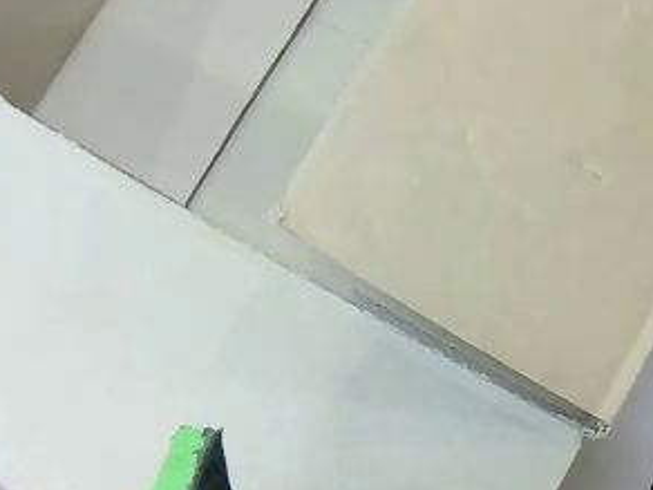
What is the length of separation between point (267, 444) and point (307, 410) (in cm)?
1.8

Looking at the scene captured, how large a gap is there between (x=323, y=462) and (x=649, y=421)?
0.156 meters

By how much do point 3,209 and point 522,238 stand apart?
0.212 m

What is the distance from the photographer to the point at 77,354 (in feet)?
0.976

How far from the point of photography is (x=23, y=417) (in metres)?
0.297

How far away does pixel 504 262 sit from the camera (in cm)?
24.0

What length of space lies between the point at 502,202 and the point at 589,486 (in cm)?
16.0

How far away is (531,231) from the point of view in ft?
0.789

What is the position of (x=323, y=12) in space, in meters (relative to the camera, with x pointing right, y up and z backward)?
(-0.003, 0.122, -0.414)

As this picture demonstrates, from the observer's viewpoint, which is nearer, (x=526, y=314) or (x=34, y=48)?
(x=526, y=314)

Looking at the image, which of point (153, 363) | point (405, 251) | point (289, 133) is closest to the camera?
point (405, 251)

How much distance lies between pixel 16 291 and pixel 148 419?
0.261ft

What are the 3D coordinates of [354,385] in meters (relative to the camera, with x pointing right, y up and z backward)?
(0.009, -0.047, -0.268)

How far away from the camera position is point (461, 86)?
242 millimetres

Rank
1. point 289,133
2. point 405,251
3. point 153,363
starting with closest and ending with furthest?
point 405,251 → point 153,363 → point 289,133

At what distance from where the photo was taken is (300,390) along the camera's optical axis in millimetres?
272

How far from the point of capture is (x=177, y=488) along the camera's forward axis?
0.125 m

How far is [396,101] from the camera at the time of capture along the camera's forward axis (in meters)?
0.241

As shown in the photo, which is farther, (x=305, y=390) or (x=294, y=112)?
(x=294, y=112)

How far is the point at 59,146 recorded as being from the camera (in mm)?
322

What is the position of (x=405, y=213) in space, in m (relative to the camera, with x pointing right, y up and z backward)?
(0.023, 0.009, -0.239)

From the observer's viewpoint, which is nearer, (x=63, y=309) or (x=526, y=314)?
(x=526, y=314)

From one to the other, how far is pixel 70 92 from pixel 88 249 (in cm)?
17.5
